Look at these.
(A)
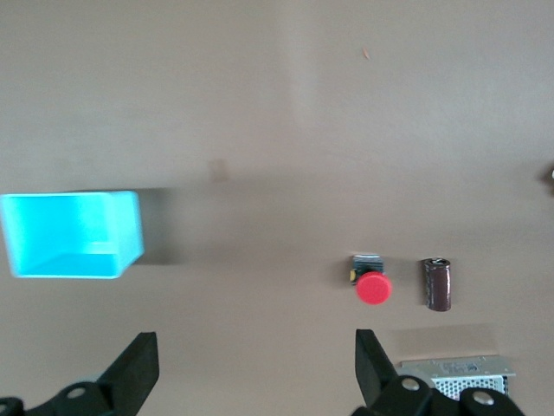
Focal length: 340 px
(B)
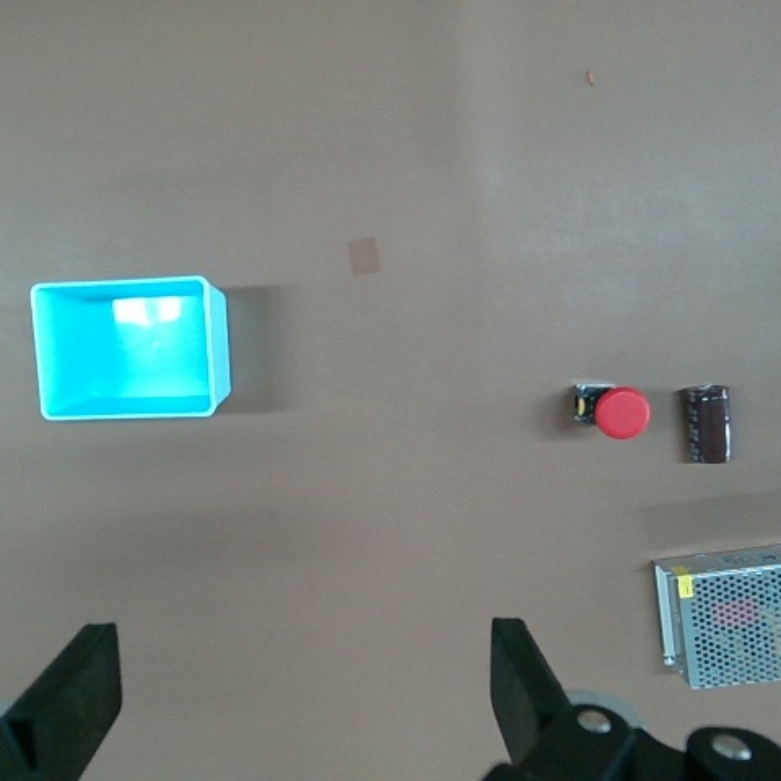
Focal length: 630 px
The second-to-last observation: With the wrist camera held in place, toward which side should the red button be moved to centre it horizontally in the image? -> Left.
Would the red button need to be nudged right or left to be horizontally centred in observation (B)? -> Left.
